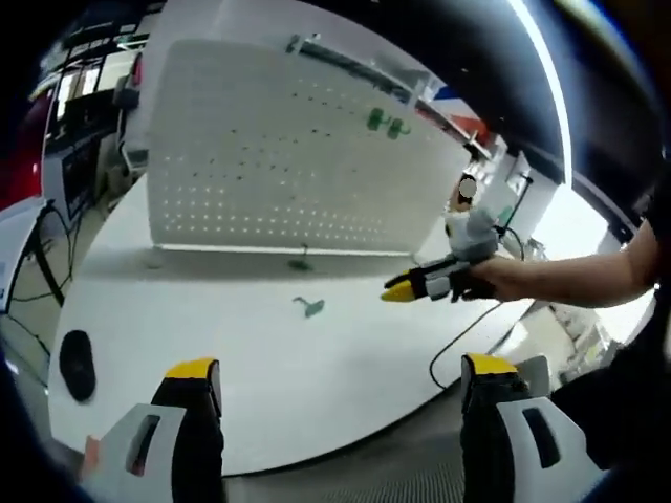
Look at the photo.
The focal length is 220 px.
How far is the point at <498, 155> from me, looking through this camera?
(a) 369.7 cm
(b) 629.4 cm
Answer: a
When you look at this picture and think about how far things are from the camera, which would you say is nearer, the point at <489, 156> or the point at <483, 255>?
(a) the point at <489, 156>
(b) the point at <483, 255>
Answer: b
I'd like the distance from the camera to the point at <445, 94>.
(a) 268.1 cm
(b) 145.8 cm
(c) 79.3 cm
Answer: a
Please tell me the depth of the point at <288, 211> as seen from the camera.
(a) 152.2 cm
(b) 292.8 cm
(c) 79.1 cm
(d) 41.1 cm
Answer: d
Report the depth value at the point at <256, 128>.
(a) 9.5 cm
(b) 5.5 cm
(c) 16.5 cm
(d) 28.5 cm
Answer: d
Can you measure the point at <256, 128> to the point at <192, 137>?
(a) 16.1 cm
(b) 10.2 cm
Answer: b
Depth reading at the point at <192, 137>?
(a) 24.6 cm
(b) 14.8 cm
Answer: a
